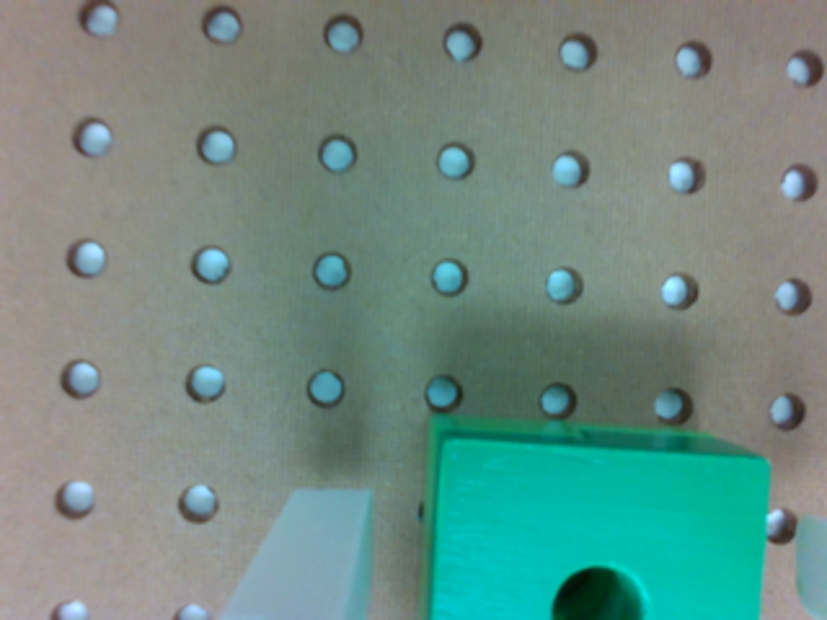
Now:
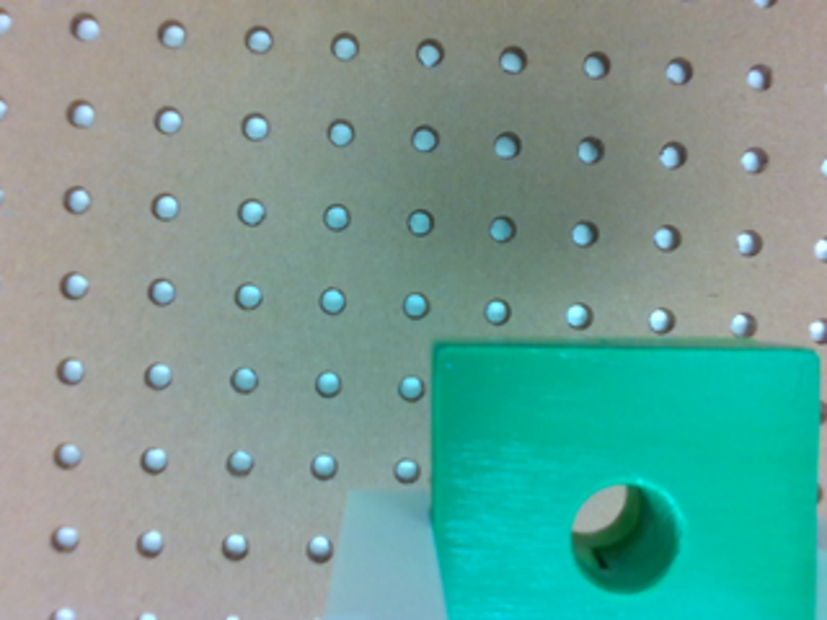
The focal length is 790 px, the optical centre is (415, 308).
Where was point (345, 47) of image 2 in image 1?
[342, 35]
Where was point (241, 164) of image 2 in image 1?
[196, 197]
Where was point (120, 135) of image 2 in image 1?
[23, 158]
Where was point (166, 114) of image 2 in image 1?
[90, 129]
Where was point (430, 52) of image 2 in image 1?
[462, 42]
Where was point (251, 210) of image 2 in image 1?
[210, 262]
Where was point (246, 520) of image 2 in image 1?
out of view
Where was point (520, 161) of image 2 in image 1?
[589, 192]
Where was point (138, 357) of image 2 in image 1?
[46, 474]
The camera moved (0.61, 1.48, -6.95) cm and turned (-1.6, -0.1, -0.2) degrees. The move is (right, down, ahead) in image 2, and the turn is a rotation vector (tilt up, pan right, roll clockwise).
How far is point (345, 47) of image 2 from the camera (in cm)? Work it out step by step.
Same point in image 1: (342, 35)
Lens distortion: small
Corrected for the turn = (342, 35) rotated by (1.6, 0.1, 0.2) degrees = (344, 10)
Shift in y = 10 − 47 = -37 px
Pixels from centre = 10 − 308 = -298 px
Depth = (focal length × move down − pixels from centre × move ahead) / shift = (790 × 1.48 − (-298) × (-6.95)) / (-37) = (1169.2 − 2071.1) / (-37) = -901.9 / (-37) = 24.4 cm
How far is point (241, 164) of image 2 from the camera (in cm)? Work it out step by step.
Same point in image 1: (196, 197)
Lens distortion: small
Corrected for the turn = (196, 197) rotated by (1.6, 0.1, 0.2) degrees = (197, 174)
Shift in x = 197 − 241 = -44 px
Pixels from centre = 197 − 415 = -218 px
Depth = (focal length × move right − pixels from centre × move ahead) / shift = (790 × 0.61 − (-218) × (-6.95)) / (-44) = (481.9 − 1515.1) / (-44) = -1033.2 / (-44) = 23.5 cm
